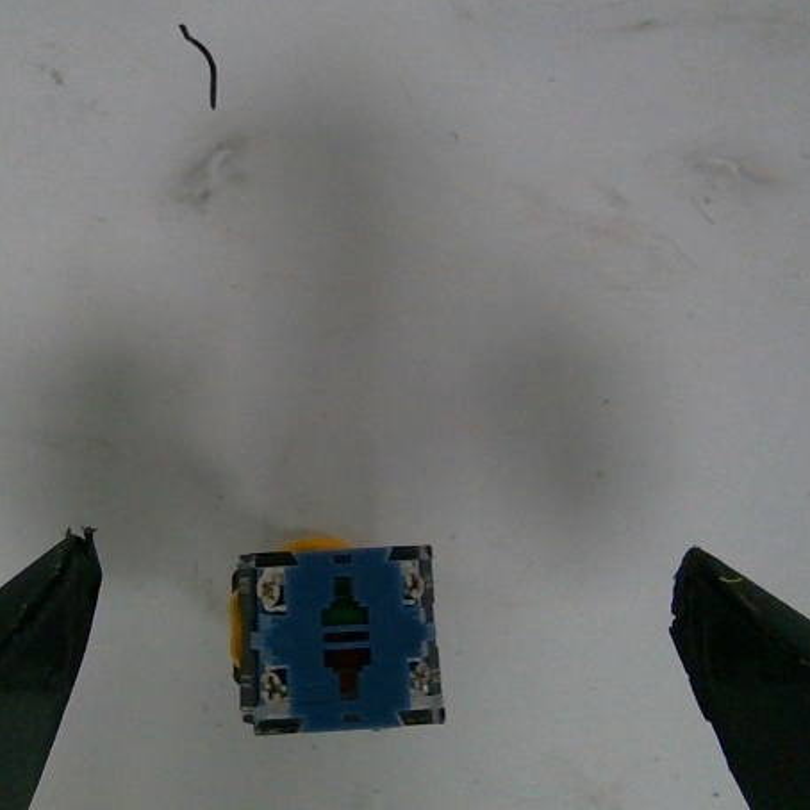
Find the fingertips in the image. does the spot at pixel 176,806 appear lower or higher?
The spot at pixel 176,806 is lower in the image.
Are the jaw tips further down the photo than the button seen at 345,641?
No.
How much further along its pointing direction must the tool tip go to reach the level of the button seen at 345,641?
About 0.6cm, forward only.
